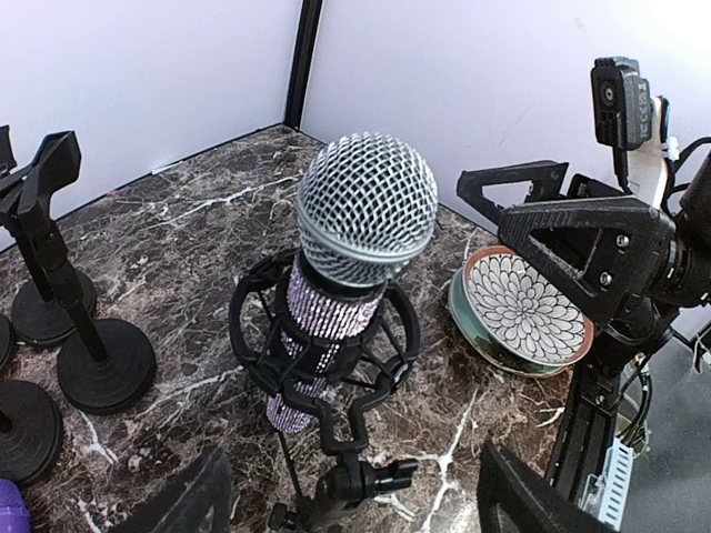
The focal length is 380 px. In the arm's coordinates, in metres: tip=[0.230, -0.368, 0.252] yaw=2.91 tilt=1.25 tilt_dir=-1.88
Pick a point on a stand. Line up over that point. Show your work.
Stand: pixel (30, 419)
Going straight down, the gripper lands at: (322, 509)
Gap right in the picture ≈ -0.255 m
Gap up in the picture ≈ 0.057 m
Picture right, in the arm's axes = (cos(yaw), sin(yaw)) = (cos(2.91), sin(2.91)) = (-0.973, 0.230)
Picture up, in the arm's axes = (-sin(yaw), cos(yaw)) = (-0.230, -0.973)
Move = gap right · picture right + gap up · picture up = -0.255 · (-0.973, 0.230) + 0.057 · (-0.230, -0.973) = (0.235, -0.114) m
Goal = tip + move = (0.230, -0.368) + (0.235, -0.114) = (0.465, -0.482) m
Length of the move = √(0.235² + (-0.114)²) = 0.261 m
Already lined up (within 0.02 m)? 0.261 ≥ 0.02, so no
